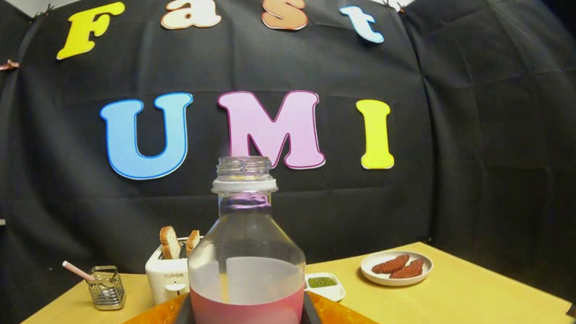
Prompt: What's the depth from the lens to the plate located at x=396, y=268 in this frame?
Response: 0.615 metres

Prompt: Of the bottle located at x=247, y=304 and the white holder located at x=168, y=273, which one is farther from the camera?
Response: the white holder

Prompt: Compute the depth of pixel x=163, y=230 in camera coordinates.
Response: 0.466 metres

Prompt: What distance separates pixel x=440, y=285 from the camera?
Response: 0.495 metres

